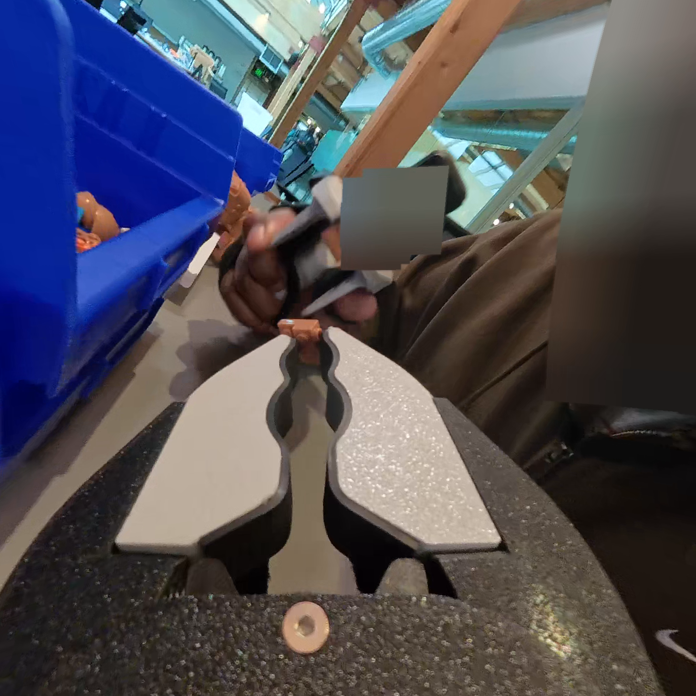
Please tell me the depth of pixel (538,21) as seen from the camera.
157.1 in
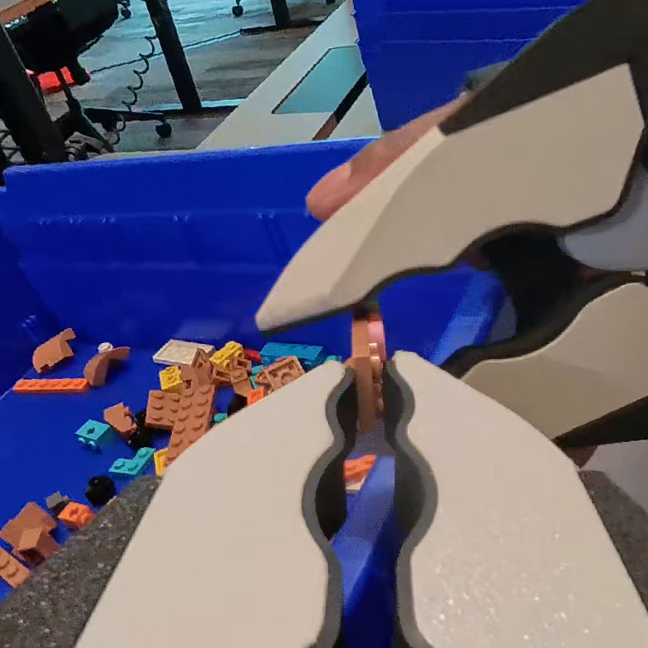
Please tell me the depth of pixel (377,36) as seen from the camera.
30.5 in
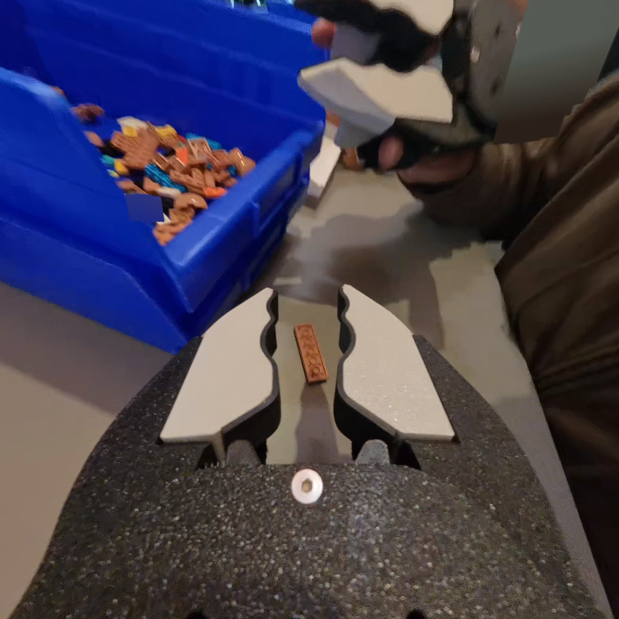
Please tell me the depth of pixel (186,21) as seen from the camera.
7.8 in
